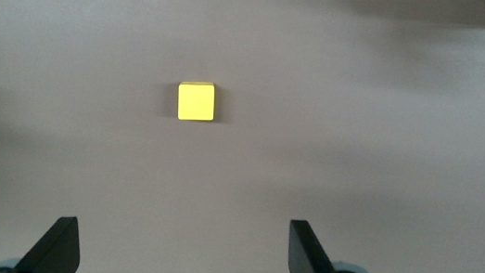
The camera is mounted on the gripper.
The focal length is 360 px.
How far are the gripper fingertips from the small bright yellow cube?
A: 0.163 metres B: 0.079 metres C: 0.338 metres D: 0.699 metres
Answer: C
